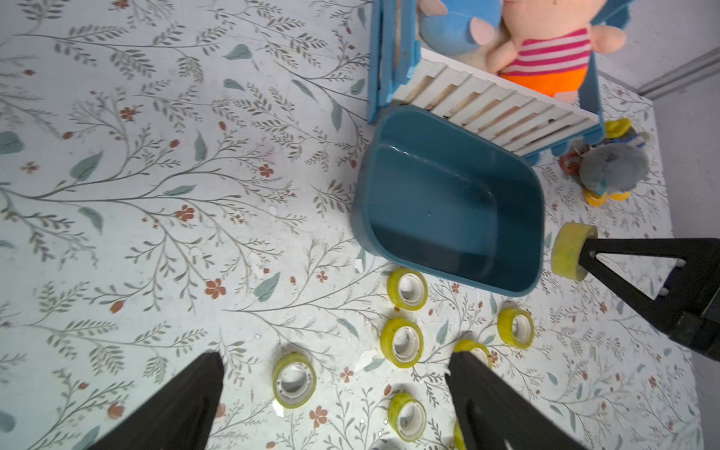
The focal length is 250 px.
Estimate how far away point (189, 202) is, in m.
0.25
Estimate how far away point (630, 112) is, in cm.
54.9
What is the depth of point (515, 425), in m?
0.06
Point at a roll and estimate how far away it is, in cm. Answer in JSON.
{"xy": [401, 336], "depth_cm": 30.4}
